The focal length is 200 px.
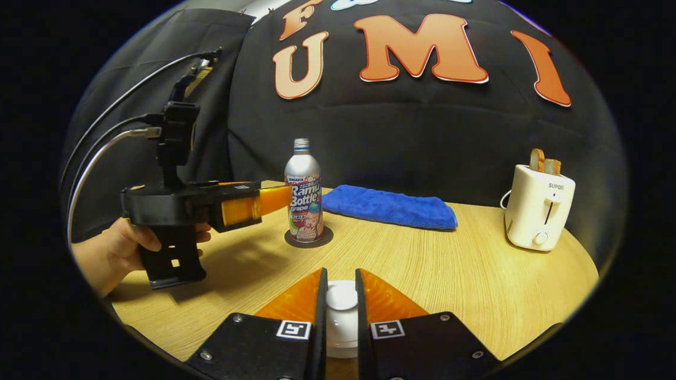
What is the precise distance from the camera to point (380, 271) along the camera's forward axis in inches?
9.01

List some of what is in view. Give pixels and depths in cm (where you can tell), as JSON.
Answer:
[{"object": "folded blue cloth", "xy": [388, 207], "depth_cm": 41.4}, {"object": "wooden table", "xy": [463, 274], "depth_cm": 19.5}, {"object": "bottle", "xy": [303, 200], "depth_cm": 28.1}, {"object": "white toaster", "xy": [539, 212]}, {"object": "coaster", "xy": [325, 237], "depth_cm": 32.8}, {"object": "teacup lid", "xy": [341, 301], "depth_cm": 10.4}]

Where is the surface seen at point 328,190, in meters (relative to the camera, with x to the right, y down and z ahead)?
(-0.031, 0.000, 0.630)

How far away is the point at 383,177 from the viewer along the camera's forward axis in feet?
1.76

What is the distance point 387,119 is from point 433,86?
0.543 feet

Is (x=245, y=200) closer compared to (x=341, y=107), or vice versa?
(x=245, y=200)

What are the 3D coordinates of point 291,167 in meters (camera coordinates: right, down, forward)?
(-0.067, -0.037, 0.268)

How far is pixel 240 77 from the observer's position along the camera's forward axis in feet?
2.45

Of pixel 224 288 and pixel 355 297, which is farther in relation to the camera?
pixel 224 288

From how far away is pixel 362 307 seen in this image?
91 mm

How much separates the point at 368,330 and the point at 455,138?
47.7 centimetres

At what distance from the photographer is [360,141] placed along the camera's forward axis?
533 millimetres

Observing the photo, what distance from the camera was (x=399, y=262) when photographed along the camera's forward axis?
0.25 m

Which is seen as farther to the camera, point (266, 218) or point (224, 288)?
point (266, 218)

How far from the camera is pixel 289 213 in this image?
29.7 centimetres

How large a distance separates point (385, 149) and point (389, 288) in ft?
1.48

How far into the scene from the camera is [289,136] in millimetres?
663

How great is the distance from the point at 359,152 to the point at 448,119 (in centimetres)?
27.6
